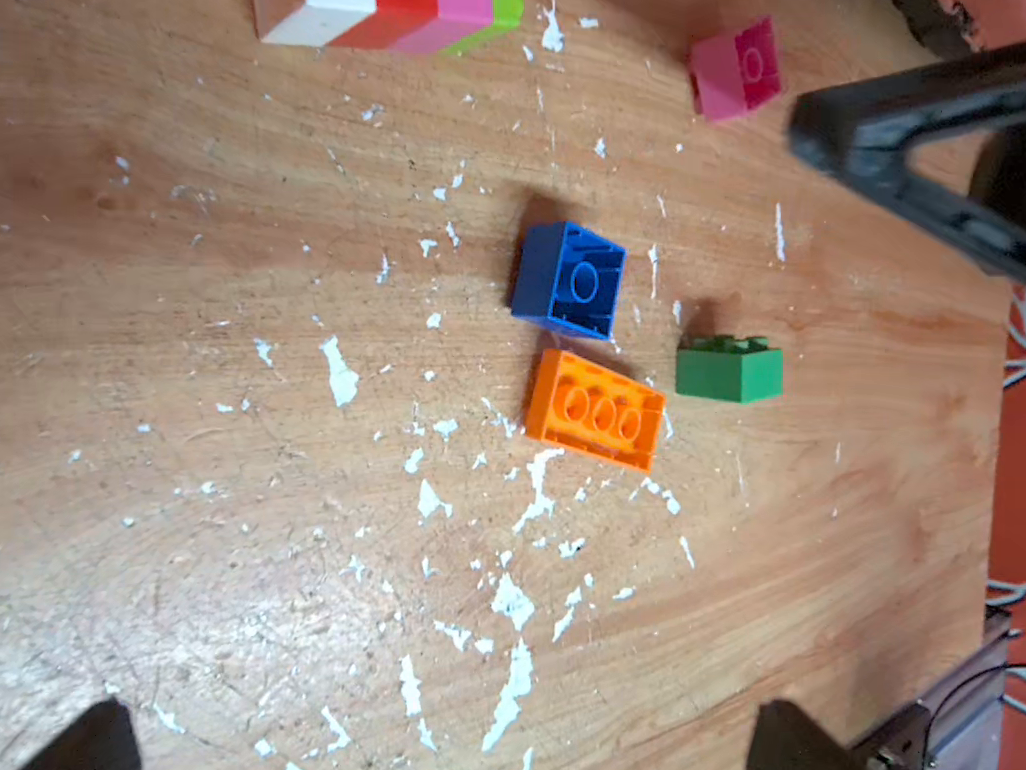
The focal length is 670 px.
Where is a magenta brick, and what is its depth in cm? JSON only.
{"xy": [738, 70], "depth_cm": 27.1}
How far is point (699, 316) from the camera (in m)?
0.31
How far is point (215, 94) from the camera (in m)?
0.18
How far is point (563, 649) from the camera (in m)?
0.27
